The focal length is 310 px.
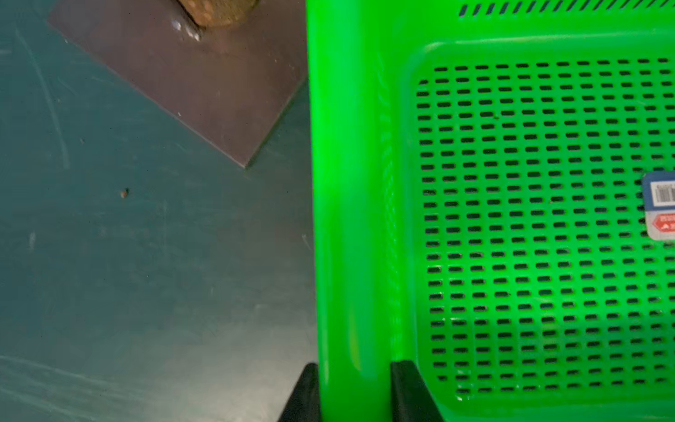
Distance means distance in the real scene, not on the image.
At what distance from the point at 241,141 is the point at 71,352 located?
5.48 inches

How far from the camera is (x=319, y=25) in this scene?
0.285 ft

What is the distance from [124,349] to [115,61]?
5.96 inches

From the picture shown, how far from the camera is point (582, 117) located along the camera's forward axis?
0.164 metres

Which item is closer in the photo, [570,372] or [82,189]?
[570,372]

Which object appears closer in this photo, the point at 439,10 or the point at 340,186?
the point at 340,186

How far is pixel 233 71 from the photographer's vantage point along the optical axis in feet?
0.591

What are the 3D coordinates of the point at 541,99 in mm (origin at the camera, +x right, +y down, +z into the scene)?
(112, -57, 166)

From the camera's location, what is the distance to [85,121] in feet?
0.592

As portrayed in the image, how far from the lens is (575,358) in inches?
6.08

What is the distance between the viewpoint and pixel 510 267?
0.158m

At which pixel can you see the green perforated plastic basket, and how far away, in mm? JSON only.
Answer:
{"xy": [527, 188], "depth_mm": 161}

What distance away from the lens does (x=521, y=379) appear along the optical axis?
153 mm

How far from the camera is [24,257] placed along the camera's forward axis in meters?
0.174

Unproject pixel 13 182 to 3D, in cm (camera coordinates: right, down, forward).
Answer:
(-18.1, -1.4, 17.8)

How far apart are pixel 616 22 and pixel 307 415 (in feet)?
0.742

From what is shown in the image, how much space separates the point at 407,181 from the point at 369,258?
0.296 ft
